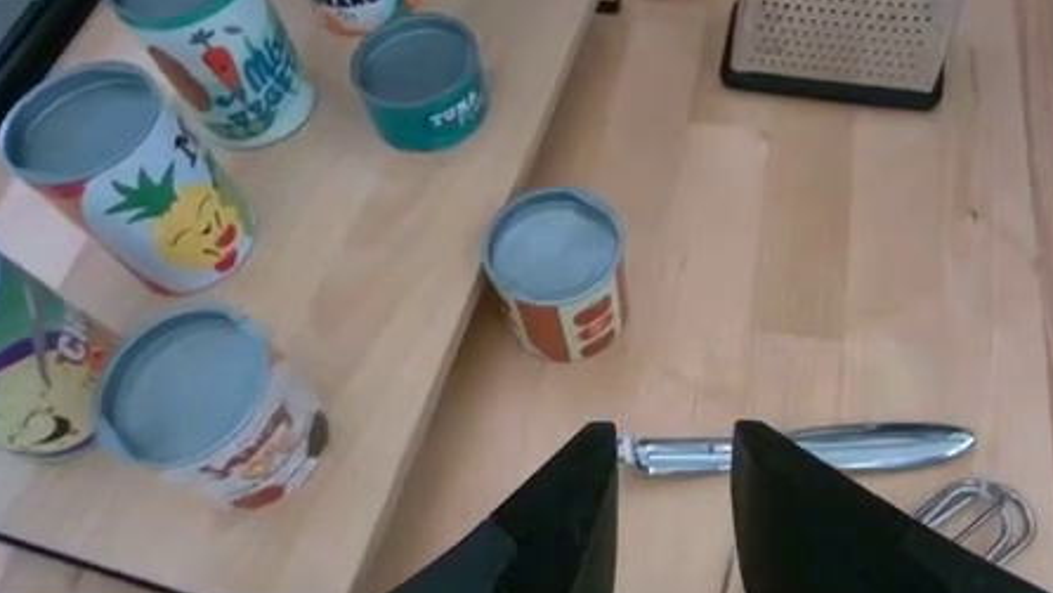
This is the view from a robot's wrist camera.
Question: From the camera's angle, does the red-labelled can @ (553,249) head right if it's pushed at the pineapple can @ (102,147)?
Answer: No.

Question: To grab the teal tuna can @ (416,62) from the side while staying clear of the pineapple can @ (102,147), approach from its right or left side, camera's view?
Answer: Right.

